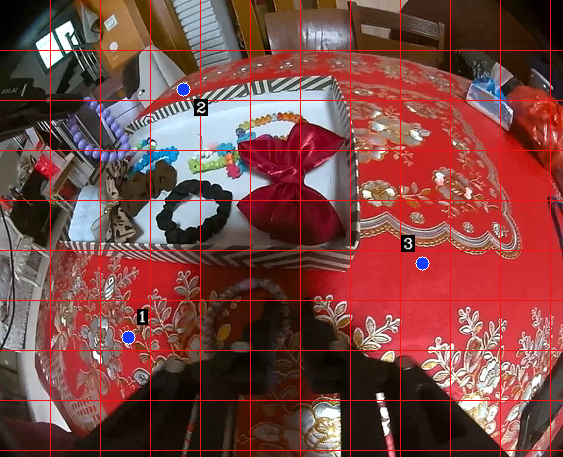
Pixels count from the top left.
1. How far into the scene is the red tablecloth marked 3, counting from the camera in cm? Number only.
12.7
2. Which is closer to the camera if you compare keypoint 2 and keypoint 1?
keypoint 1
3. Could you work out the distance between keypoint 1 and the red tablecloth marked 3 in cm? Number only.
23.3
